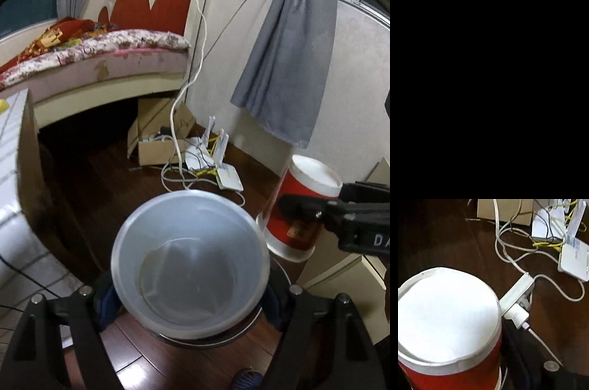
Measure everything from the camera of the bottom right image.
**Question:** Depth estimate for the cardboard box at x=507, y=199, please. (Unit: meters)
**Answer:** 0.661 meters

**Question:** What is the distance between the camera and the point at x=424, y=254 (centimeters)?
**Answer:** 66.3 centimeters

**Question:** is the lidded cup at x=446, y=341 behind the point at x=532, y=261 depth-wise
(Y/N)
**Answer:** N

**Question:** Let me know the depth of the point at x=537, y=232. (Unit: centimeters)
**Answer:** 69.2 centimeters

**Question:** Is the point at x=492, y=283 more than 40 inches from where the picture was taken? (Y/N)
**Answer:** N

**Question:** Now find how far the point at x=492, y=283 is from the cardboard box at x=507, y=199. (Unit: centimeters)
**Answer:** 28.9 centimeters

